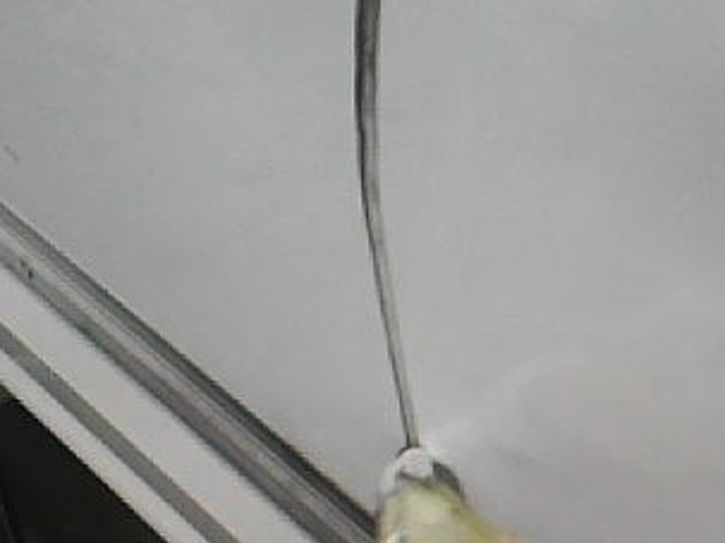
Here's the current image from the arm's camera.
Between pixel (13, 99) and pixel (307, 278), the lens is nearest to pixel (307, 278).
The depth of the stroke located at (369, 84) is 171 mm.
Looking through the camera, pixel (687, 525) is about 171 mm away.
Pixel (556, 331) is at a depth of 169 mm.
